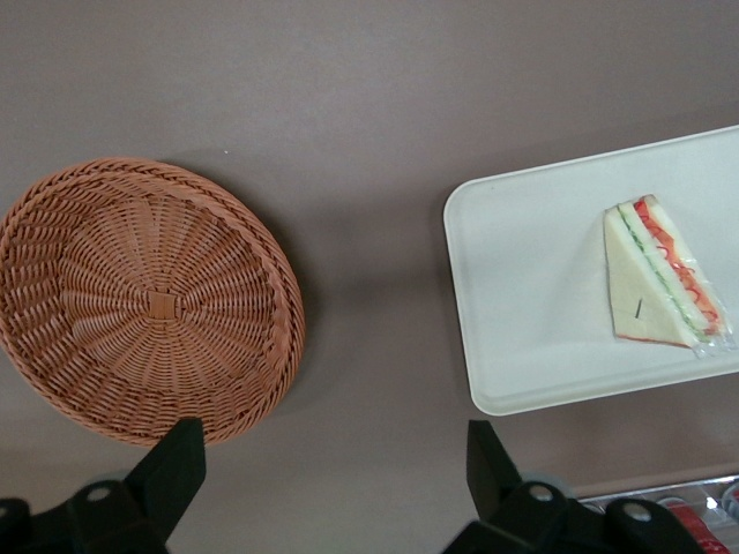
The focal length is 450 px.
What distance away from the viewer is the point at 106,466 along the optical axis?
534mm

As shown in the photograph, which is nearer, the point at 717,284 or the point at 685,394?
the point at 717,284

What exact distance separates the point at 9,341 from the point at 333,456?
0.350 meters

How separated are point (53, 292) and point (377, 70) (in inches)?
15.14

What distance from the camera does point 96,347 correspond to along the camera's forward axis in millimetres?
469

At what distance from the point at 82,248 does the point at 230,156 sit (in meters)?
0.172

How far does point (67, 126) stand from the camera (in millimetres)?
411

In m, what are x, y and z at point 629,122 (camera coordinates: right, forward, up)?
(0.240, 0.416, 0.150)

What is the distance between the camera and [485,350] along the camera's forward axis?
1.602ft

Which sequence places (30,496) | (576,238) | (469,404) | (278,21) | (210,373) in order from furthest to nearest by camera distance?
1. (30,496)
2. (469,404)
3. (210,373)
4. (576,238)
5. (278,21)

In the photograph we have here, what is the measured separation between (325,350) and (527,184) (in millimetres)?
268

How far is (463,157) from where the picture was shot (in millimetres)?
424

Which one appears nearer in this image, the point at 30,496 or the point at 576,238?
the point at 576,238

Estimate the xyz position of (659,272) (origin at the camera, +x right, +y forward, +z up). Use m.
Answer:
(0.257, 0.398, 0.009)

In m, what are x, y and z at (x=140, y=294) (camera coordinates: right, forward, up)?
(-0.232, 0.446, -0.012)

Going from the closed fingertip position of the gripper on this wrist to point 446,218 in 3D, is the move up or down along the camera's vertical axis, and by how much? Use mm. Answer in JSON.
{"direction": "up", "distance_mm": 115}

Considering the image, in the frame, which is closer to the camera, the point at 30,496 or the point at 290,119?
the point at 290,119

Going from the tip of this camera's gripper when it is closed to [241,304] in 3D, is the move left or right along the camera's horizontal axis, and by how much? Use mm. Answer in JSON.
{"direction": "left", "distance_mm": 120}

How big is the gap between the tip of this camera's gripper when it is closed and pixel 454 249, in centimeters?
31.5

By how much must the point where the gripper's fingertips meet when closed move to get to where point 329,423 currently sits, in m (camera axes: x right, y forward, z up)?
(-0.037, 0.352, -0.109)

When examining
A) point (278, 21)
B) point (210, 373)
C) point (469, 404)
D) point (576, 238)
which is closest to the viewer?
point (278, 21)

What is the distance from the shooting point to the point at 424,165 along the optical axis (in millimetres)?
427

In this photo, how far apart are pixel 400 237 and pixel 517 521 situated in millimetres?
367

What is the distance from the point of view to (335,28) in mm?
390

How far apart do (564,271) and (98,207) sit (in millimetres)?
463

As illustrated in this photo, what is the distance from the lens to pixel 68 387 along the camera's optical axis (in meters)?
0.453

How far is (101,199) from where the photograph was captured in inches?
16.20
